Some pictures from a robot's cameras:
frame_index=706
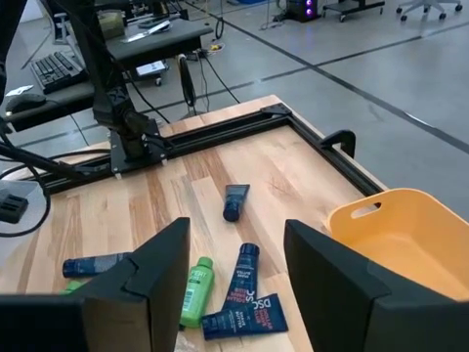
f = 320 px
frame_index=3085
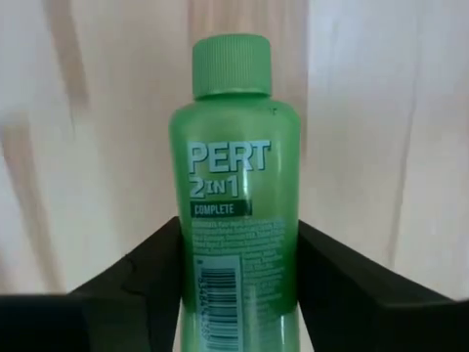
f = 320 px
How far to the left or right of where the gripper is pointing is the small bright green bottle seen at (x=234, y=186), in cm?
0.4 centimeters left
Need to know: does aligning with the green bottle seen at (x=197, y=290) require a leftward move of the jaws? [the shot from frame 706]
Yep
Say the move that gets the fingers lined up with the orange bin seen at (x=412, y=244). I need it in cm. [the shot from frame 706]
27.7 centimeters right, 18.9 centimeters down
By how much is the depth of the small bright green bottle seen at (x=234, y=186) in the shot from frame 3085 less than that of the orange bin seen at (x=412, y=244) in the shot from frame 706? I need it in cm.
36.4 centimeters
